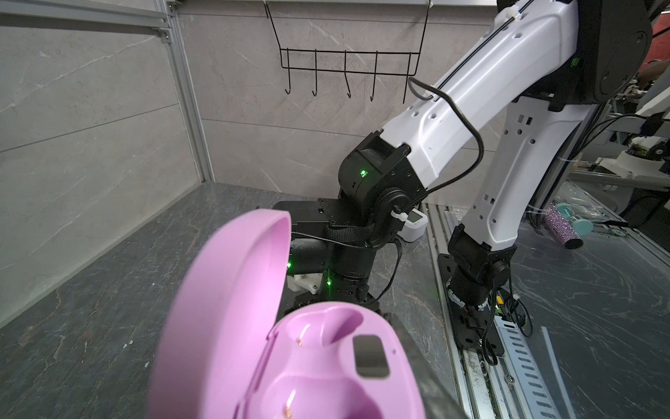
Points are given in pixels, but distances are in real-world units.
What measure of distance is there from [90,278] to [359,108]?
0.680 metres

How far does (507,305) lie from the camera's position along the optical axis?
44.0cm

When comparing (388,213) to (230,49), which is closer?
(388,213)

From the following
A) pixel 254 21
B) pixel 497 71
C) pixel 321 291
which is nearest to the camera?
pixel 497 71

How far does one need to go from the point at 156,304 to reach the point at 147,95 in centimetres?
48.3

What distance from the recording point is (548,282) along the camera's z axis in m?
0.489

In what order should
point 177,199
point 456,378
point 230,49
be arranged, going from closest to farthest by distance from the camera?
point 456,378, point 230,49, point 177,199

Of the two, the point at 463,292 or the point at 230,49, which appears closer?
the point at 463,292

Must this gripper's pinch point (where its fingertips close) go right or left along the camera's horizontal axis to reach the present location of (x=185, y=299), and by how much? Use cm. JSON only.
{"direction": "left", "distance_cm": 2.9}

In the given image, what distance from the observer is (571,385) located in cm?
33.9

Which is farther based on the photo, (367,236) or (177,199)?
(177,199)

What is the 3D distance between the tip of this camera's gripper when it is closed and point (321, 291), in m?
0.201

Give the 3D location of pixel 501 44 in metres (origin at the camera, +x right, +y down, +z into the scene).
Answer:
(0.153, -0.132, 0.213)

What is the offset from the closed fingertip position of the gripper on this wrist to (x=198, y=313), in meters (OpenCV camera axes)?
(-0.026, -0.030, -0.048)

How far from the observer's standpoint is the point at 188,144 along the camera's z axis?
0.744 meters

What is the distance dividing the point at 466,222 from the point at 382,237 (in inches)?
8.76

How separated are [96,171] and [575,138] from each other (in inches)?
42.45

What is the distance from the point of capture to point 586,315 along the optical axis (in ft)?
1.418

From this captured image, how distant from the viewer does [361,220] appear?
0.243 meters

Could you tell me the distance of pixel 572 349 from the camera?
1.250 feet

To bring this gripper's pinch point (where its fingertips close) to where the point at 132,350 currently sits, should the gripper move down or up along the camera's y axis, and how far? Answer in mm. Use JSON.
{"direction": "down", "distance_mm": 165}

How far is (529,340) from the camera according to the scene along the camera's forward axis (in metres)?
0.390

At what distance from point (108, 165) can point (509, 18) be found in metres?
0.750

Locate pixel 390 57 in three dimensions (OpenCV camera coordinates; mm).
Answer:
(134, -315, 557)

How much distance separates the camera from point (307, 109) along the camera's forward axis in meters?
0.661

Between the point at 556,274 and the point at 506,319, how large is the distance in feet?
0.667

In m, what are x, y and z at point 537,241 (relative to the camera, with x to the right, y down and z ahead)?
(0.521, 0.104, 0.599)
